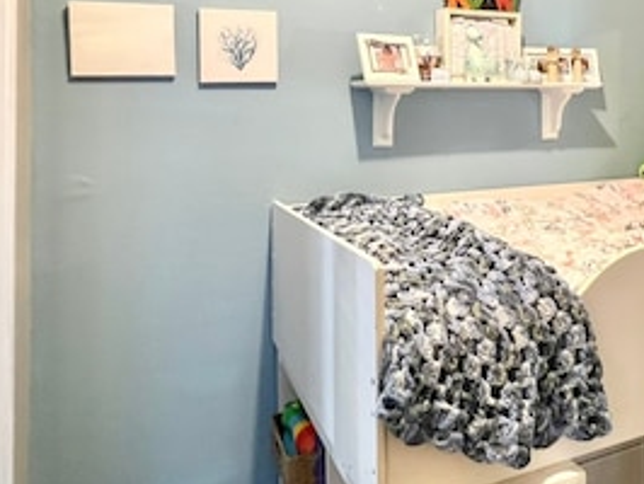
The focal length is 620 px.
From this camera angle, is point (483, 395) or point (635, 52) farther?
point (635, 52)

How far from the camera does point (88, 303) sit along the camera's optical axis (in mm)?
1800

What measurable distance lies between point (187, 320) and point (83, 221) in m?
0.36

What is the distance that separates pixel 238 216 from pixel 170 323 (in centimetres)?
31

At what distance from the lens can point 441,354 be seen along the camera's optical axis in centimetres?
92

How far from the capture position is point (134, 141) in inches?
68.6

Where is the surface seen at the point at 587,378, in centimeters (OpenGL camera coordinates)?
(42, -22, -97)

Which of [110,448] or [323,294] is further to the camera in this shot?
[110,448]

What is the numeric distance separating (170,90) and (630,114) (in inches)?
59.8

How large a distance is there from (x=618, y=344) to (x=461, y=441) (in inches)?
12.9

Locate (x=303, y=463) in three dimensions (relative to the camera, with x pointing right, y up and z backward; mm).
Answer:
(-10, -508, -1699)

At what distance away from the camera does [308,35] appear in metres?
1.76

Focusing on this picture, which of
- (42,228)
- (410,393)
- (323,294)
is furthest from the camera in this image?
(42,228)

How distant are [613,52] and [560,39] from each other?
0.78ft

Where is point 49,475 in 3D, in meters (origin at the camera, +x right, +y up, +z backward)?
(-0.60, -0.52, -1.87)

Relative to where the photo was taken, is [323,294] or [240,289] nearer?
[323,294]

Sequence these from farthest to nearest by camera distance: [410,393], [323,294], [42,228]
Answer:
[42,228], [323,294], [410,393]

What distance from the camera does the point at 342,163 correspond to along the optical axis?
185 cm

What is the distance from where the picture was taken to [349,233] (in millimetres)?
1361

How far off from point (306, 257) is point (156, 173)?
0.56 metres

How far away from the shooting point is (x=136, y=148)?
1748mm

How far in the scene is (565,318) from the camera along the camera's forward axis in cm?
96

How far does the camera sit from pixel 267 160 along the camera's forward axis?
181 centimetres
